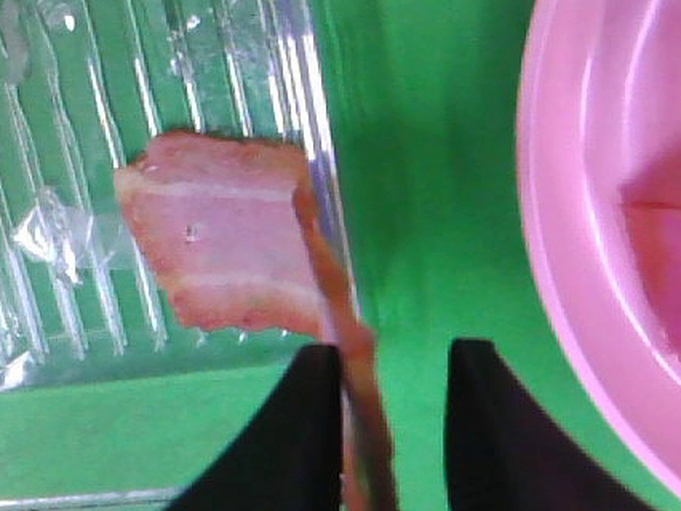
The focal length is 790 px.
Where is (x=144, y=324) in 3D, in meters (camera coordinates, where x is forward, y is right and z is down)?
(0.206, -0.049, 0.017)

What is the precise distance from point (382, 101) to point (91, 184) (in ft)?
0.242

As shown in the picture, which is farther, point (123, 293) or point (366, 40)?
point (123, 293)

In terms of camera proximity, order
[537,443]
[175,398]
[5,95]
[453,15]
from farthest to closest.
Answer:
1. [175,398]
2. [5,95]
3. [453,15]
4. [537,443]

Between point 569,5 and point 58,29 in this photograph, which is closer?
point 569,5

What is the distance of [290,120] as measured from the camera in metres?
0.181

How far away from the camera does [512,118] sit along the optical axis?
17.5cm

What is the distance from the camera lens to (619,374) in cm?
16.5

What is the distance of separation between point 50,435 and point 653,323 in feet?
0.518

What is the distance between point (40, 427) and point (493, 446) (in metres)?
0.163

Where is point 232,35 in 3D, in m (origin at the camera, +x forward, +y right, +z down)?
(0.178, -0.025, -0.050)

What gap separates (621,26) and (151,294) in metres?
0.128

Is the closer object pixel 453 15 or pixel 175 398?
pixel 453 15

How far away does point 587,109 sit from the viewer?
0.522 feet

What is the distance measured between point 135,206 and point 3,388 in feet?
0.223

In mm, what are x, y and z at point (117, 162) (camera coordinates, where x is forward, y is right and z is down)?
(192, -53, -23)

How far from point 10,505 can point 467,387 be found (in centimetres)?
17.3

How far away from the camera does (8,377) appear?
0.714 ft

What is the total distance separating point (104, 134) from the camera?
191mm

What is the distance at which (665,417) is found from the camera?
0.558ft

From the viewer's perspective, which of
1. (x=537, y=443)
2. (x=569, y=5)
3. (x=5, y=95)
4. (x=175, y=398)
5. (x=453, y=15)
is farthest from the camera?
(x=175, y=398)

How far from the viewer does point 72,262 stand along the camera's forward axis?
0.664 ft

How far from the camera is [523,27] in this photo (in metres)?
0.168
